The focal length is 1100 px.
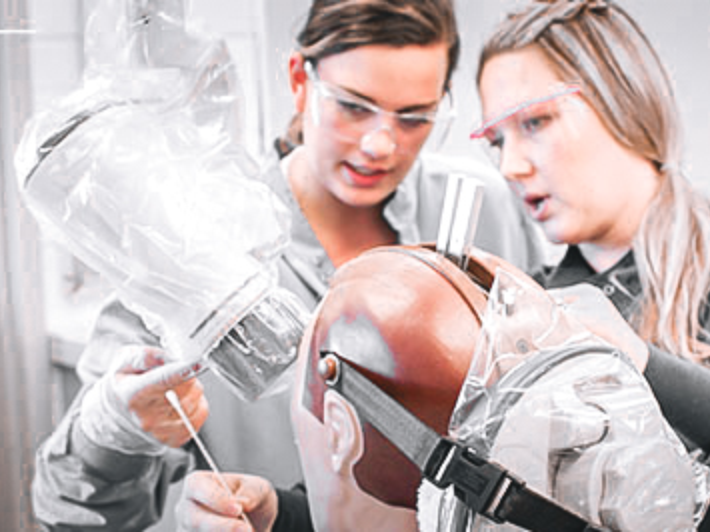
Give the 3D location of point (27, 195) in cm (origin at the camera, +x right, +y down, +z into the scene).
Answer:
(-30, -7, 106)

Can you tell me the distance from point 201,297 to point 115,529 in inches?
15.6

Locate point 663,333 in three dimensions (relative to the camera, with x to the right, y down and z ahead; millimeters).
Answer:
(341, 74, 1190)

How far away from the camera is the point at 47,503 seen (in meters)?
1.27

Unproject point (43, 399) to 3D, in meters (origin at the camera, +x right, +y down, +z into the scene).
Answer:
(-0.34, 0.15, 1.26)

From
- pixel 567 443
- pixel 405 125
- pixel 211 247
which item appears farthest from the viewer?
pixel 405 125

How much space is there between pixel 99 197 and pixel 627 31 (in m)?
0.63

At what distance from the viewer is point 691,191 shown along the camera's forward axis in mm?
1238

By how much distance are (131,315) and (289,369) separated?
0.24m

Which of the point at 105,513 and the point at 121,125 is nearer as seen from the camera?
the point at 121,125

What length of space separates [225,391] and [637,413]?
0.53 m

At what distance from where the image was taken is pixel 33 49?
122 centimetres

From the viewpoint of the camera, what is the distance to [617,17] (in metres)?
1.25

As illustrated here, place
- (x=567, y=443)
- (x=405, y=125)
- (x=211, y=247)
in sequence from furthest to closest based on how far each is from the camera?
(x=405, y=125) → (x=211, y=247) → (x=567, y=443)

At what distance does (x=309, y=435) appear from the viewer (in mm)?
1011

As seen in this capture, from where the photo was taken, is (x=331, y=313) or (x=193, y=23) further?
(x=193, y=23)

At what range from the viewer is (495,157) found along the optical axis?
1227 millimetres

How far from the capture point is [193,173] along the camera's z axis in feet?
3.44

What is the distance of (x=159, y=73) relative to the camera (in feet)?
3.73

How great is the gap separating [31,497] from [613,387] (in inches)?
28.2

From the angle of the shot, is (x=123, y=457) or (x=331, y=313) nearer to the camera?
(x=331, y=313)

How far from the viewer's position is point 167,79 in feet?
3.73

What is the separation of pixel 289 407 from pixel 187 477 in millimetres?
134
